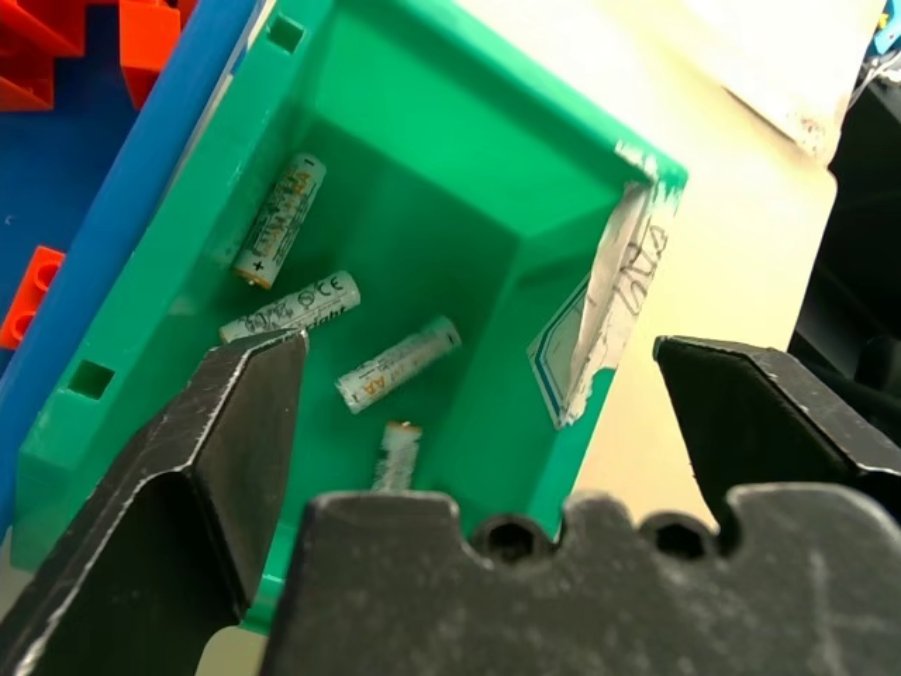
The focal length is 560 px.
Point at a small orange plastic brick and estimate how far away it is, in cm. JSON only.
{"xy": [45, 264], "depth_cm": 16.8}
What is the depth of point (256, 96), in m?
0.127
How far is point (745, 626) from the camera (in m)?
0.043
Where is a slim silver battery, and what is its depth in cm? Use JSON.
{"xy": [271, 238], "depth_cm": 19.7}
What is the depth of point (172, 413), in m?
0.065
